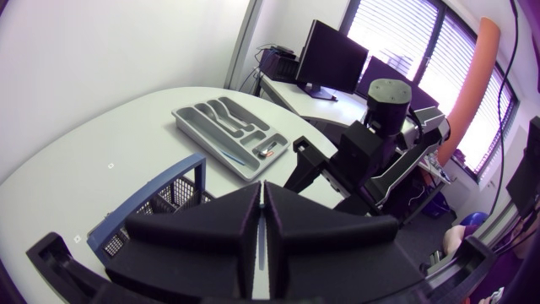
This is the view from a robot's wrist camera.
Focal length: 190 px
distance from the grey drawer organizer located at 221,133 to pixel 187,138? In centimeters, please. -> About 11.6 cm apart.
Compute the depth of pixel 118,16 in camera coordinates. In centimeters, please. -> It's roughly 41.2 cm from the lens.
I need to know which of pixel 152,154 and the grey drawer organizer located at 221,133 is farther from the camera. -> The grey drawer organizer located at 221,133 is farther.
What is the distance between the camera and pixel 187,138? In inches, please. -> 23.8 in or so.
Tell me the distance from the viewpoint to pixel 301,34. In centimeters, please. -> It's 188.5 cm away.
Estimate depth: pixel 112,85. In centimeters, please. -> Maybe 54.9 cm.
